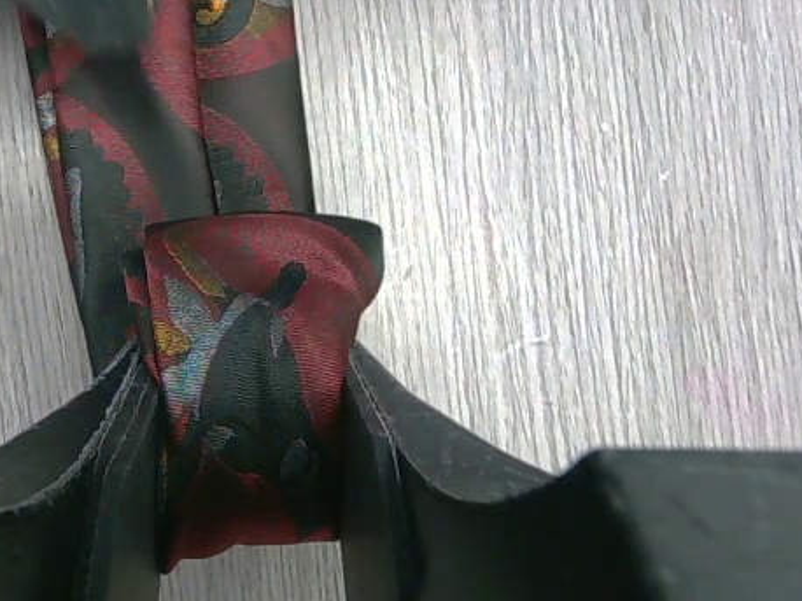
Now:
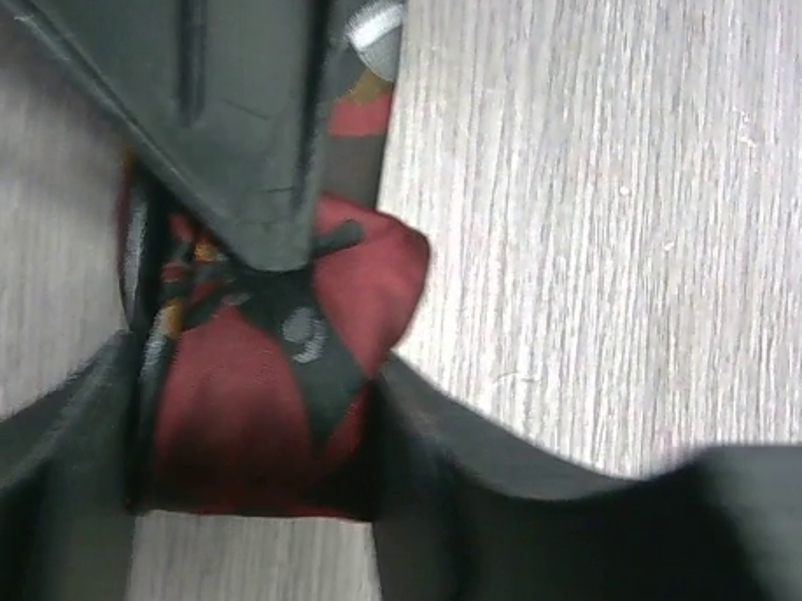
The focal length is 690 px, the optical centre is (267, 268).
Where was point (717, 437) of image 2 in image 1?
[758, 362]
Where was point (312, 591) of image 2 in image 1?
hidden
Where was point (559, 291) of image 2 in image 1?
[554, 246]
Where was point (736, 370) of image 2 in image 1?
[767, 290]
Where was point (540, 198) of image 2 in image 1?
[515, 155]
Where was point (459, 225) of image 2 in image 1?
[434, 200]
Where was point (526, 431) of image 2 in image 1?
[543, 396]
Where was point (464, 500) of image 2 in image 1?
on the gripper
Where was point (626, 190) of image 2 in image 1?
[607, 125]
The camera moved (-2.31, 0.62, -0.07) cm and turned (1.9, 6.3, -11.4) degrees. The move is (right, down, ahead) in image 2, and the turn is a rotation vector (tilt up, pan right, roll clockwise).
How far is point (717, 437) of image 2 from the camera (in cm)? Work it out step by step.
In image 1: (758, 362)
Lens distortion: small
Corrected for the turn = (758, 362) rotated by (-1.9, -6.3, 11.4) degrees = (627, 461)
Disparity in x = 627 - 717 = -90 px
Pixels from centre = 627 - 267 = 360 px
Depth = (focal length · move right - pixels from centre · move ahead) / disparity = (690 · (-2.31) - 360 · (-0.07)) / (-90) = (-1593.9 - (-25.2)) / (-90) = -1568.7 / (-90) = 17.4 cm
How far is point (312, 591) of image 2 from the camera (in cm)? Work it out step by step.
In image 1: hidden, so can't triangulate
Depth ≈ 15.8 cm
